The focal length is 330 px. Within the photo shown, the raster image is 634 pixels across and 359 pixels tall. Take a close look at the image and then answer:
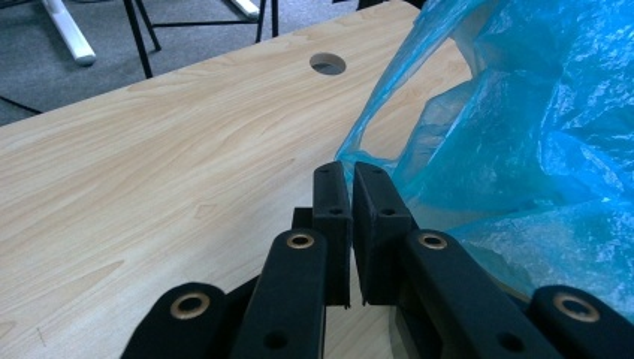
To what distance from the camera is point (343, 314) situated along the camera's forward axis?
0.25 meters

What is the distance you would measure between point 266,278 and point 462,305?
34mm

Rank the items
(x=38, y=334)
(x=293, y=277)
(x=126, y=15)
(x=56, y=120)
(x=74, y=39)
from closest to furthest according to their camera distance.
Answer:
(x=293, y=277)
(x=38, y=334)
(x=56, y=120)
(x=74, y=39)
(x=126, y=15)

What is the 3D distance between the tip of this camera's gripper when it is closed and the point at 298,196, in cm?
20.0

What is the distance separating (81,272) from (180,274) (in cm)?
7.3

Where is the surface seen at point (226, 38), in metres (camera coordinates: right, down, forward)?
(-0.411, -0.645, 1.470)

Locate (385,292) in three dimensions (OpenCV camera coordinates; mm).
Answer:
(17, 28, 81)

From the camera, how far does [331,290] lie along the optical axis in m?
0.08

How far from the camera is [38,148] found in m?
0.30

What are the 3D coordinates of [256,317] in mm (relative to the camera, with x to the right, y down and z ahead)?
(-10, 22, 52)

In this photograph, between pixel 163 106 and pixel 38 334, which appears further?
pixel 163 106

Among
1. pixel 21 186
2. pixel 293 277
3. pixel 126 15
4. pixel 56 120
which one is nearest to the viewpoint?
pixel 293 277

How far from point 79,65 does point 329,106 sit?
132.6 cm

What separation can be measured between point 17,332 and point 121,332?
66mm

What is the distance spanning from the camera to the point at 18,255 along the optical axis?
24.8 centimetres

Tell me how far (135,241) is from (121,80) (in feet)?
4.00

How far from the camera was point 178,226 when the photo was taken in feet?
0.91

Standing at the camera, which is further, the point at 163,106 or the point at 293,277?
the point at 163,106

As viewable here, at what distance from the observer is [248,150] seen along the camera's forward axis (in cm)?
33.7

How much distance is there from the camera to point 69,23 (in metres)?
1.33

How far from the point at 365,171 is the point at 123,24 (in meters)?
1.74

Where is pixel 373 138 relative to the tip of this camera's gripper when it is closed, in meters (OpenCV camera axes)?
(0.054, -0.055, 0.256)

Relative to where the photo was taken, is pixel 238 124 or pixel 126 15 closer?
pixel 238 124

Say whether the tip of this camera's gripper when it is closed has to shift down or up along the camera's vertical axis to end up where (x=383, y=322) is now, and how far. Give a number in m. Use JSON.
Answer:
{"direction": "down", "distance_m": 0.105}

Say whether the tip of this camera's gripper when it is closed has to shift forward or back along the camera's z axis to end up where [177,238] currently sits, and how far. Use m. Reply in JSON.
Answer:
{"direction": "forward", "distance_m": 0.159}

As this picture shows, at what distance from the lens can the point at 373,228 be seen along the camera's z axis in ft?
0.25

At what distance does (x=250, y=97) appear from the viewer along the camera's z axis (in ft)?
1.25
